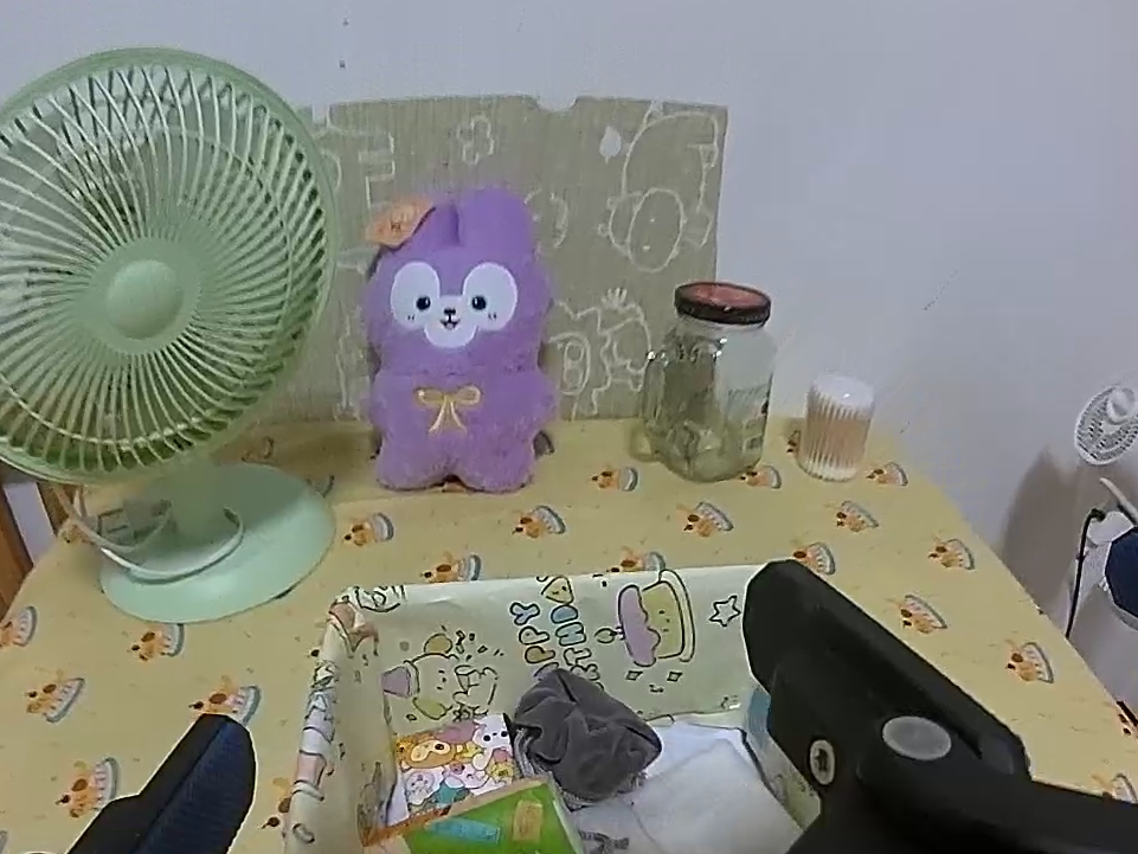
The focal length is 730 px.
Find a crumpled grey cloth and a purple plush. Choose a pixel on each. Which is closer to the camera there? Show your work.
Crumpled grey cloth: at (584, 740), depth: about 26.9 cm
Purple plush: at (461, 342), depth: about 49.7 cm
Compare the depths: 26.9 < 49.7
Closer: crumpled grey cloth
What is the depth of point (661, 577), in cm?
29.5
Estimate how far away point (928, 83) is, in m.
0.501
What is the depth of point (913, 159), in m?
0.540
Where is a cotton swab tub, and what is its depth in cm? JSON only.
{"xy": [838, 427], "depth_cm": 53.8}
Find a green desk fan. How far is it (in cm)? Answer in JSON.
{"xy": [128, 308], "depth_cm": 27.1}
